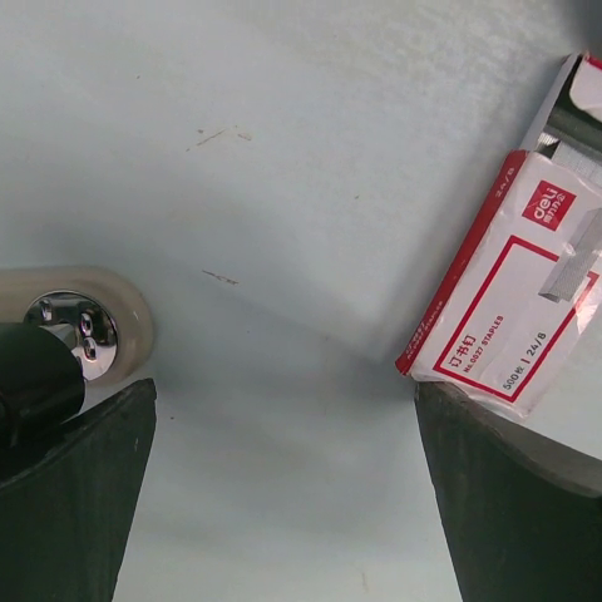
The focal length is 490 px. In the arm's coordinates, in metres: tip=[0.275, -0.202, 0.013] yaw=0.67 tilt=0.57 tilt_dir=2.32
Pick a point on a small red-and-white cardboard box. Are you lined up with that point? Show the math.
Small red-and-white cardboard box: pixel (568, 210)
Where the gripper would land: (284, 360)
Gap right in the image ≈ 0.074 m
Gap up in the image ≈ 0.046 m
Image right, in the arm's axes = (cos(yaw), sin(yaw)) = (cos(0.67), sin(0.67)) = (0.784, 0.621)
Image up, in the arm's axes = (-sin(yaw), cos(yaw)) = (-0.621, 0.784)
Move = gap right × image right + gap up × image up = 0.074 × (0.784, 0.621) + 0.046 × (-0.621, 0.784) = (0.029, 0.082) m
New position = tip + move = (0.275, -0.202) + (0.029, 0.082) = (0.304, -0.120) m
Distance to move = √(0.029² + 0.082²) = 0.087 m
Lined up (within 0.02 m)? 0.087 ≥ 0.02, so no
